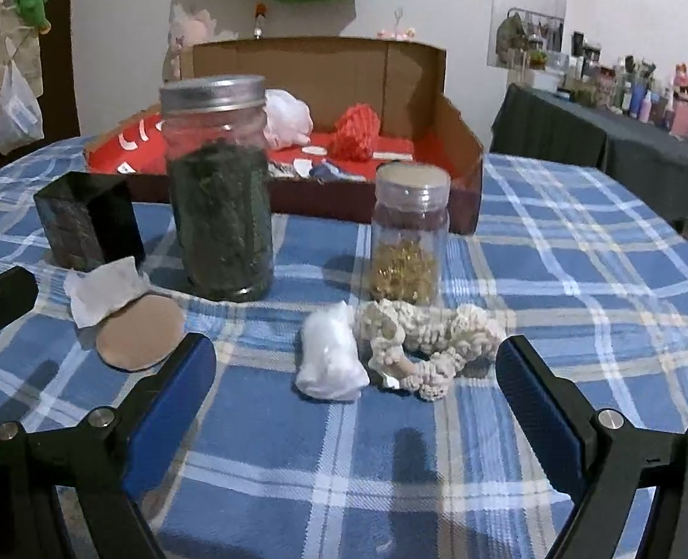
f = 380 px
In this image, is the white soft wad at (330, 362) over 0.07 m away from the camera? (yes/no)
yes
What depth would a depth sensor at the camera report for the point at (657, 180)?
about 0.62 m
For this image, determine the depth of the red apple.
not found
